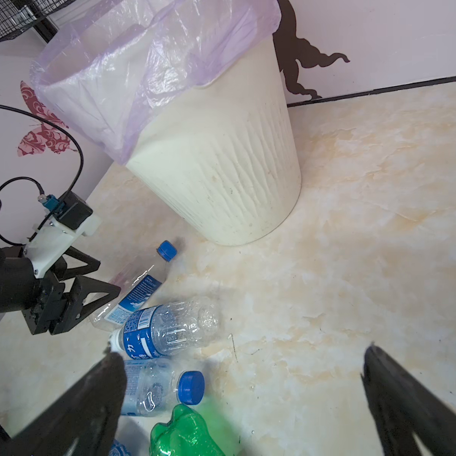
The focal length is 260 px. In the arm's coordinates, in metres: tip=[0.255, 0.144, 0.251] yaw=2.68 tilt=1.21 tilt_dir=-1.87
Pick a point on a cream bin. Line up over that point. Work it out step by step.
Cream bin: at (217, 178)
Spot straight below the gripper: (332, 418)
Error right in the picture ≈ -0.063 m
Error up in the picture ≈ 0.205 m
Picture right, in the arm's axes = (cos(yaw), sin(yaw)) = (cos(2.68), sin(2.68)) = (-0.895, 0.445)
Picture up, in the arm's axes = (-sin(yaw), cos(yaw)) = (-0.445, -0.895)
Move = error right · picture right + error up · picture up = -0.063 · (-0.895, 0.445) + 0.205 · (-0.445, -0.895) = (-0.035, -0.212) m
Target = tip + move = (0.255, 0.144) + (-0.035, -0.212) = (0.220, -0.068) m
Distance to move = √((-0.035)² + (-0.212)²) = 0.215 m
Lined up before the move (within 0.02 m)? 0.215 ≥ 0.02, so no
